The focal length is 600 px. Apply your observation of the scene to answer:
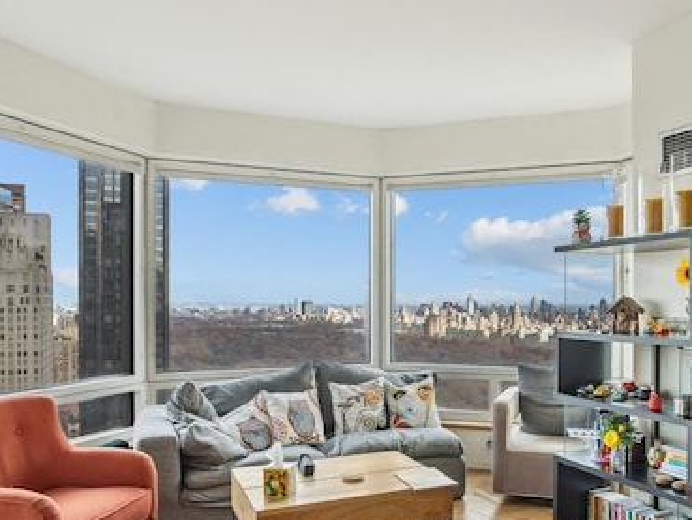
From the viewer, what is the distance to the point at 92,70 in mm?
3879

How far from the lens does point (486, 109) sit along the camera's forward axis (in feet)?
14.3

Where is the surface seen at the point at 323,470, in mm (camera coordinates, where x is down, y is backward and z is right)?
(1088, -3043, -109)

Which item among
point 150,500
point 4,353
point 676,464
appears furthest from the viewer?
point 4,353

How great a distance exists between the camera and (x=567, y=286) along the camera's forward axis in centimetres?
431

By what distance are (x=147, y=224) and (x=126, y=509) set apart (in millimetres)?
2251

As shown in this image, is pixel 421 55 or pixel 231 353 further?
pixel 231 353

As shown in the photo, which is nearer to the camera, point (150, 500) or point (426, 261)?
point (150, 500)

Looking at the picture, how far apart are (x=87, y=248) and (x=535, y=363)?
3.27m

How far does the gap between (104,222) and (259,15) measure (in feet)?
6.56

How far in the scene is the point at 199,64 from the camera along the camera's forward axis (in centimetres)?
372

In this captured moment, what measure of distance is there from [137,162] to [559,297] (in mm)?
3215

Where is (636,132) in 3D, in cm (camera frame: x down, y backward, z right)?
(-69, -311, 158)

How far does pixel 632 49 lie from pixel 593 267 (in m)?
1.57

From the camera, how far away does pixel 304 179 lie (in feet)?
16.0

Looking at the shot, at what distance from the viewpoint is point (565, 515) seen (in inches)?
121

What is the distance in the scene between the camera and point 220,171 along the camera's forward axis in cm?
475

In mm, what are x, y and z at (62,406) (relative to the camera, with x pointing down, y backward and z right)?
(930, -3930, -1754)

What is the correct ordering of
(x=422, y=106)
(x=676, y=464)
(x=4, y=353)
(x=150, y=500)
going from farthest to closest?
(x=422, y=106) → (x=4, y=353) → (x=150, y=500) → (x=676, y=464)

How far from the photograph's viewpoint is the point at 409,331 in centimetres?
490

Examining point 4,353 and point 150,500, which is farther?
point 4,353

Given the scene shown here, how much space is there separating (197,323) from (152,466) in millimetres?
1667

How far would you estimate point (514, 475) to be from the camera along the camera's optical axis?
3.71 m
